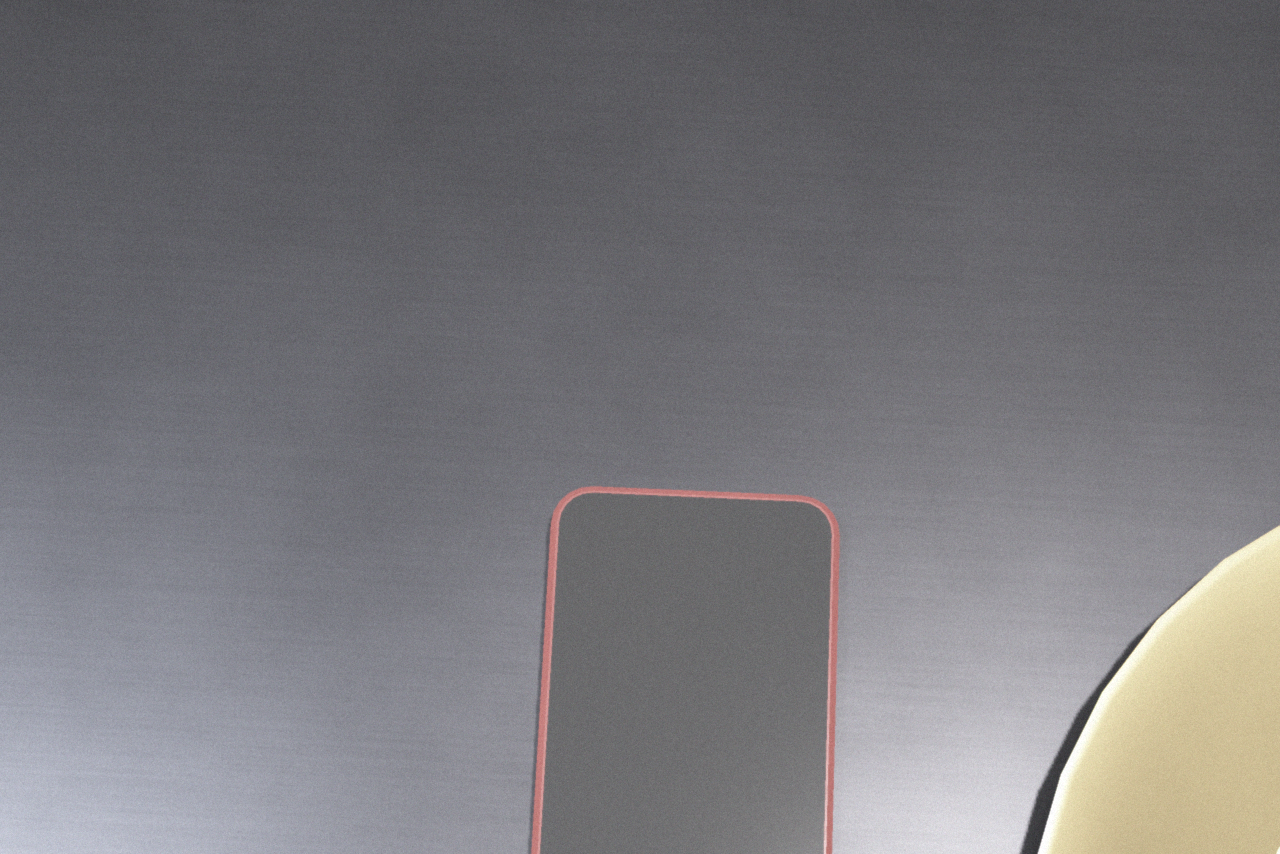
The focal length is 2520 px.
what depth is the spot at pixel [605, 715] at
I need it in cm. No need to be exact. Tell me briefly.
59 cm or so.
What's the 3D distance the spot at pixel [590, 632] to the spot at pixel [678, 838], in cm? No need to be exact. Tell me briefly.
approx 5 cm
Estimate how far from the lens the spot at pixel [678, 838] is. I need it in cm. No need to be exact. Tell me briefly.
The camera is 58 cm from the spot at pixel [678, 838].
The spot at pixel [804, 185] from the spot at pixel [477, 187], distance, in cm? No need to be exact. Tell me briefly.
Straight line: 8 cm.
